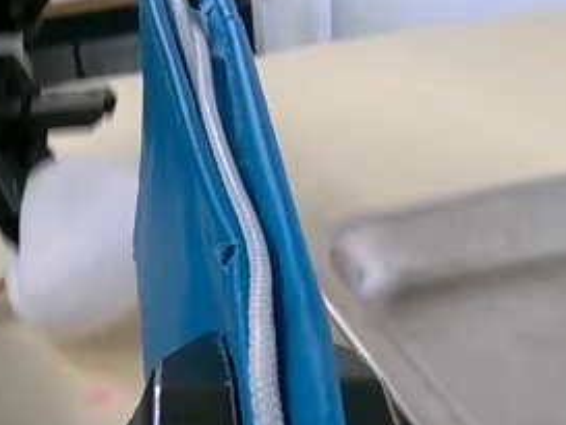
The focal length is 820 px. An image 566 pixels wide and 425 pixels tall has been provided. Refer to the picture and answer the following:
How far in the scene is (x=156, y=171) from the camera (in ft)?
0.445

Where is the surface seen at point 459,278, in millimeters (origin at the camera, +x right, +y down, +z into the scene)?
(68, 27, 329)

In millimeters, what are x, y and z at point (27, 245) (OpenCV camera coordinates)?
(-90, 11, 279)

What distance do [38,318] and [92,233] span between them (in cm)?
3.7

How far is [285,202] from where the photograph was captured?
9.1 cm

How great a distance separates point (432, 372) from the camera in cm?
27.1

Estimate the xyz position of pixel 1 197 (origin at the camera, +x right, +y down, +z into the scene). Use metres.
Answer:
(-0.113, -0.006, 0.317)

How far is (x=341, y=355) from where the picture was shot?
0.271ft

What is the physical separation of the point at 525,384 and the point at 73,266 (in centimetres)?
15.3

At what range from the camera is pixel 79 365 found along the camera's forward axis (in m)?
0.289

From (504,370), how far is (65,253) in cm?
15.1

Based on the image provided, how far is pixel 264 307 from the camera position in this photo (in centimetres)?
7.9

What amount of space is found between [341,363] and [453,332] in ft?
0.724

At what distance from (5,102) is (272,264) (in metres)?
0.265

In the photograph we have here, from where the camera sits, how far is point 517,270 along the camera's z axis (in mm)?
333

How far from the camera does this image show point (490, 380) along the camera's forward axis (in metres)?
0.266

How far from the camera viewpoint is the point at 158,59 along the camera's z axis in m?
0.132
